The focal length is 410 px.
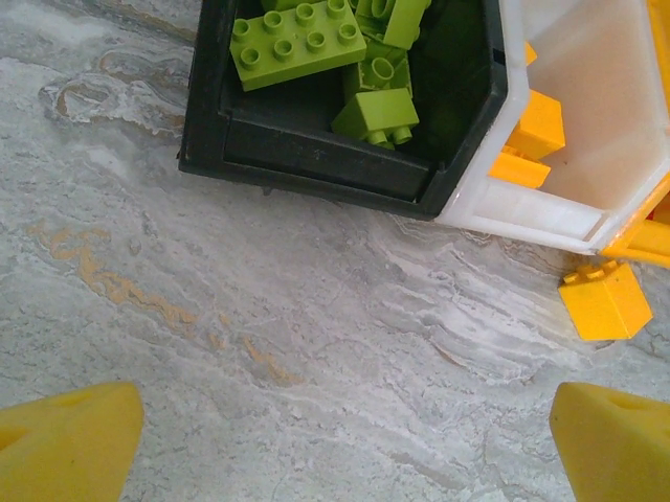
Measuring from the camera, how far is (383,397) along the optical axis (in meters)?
0.201

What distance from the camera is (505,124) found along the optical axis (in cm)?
17.6

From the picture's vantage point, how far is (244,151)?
6.25 inches

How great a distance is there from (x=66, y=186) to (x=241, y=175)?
0.231ft

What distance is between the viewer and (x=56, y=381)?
0.483ft

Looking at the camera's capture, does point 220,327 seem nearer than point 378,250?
Yes

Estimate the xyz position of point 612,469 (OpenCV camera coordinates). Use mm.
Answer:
(49, 39, 73)

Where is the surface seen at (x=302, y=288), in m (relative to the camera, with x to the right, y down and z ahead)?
(-0.018, 0.017, 0.196)

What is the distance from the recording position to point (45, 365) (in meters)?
0.147

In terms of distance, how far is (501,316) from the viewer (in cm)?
24.5

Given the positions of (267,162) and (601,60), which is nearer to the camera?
(267,162)

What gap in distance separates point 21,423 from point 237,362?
10.7 centimetres

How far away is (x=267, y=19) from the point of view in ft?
0.637

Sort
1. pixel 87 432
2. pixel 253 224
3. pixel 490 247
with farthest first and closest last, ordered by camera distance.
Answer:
1. pixel 490 247
2. pixel 253 224
3. pixel 87 432

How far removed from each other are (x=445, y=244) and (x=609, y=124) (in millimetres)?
124

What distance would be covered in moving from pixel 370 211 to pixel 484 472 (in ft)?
0.495

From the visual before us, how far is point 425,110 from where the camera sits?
8.16 inches
